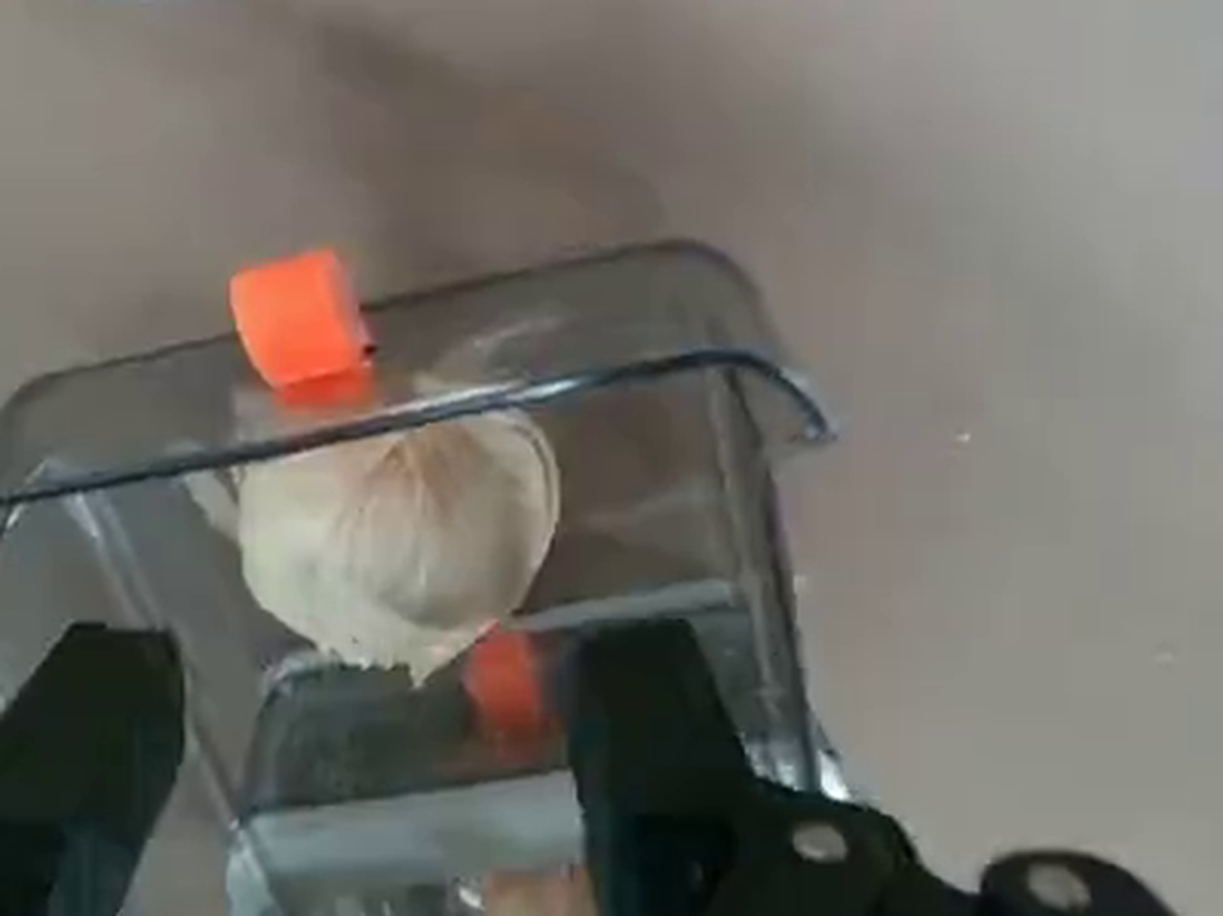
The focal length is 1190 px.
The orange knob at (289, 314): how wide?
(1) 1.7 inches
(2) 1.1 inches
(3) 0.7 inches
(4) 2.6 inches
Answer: (3)
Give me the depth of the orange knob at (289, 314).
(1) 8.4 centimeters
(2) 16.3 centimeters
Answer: (2)
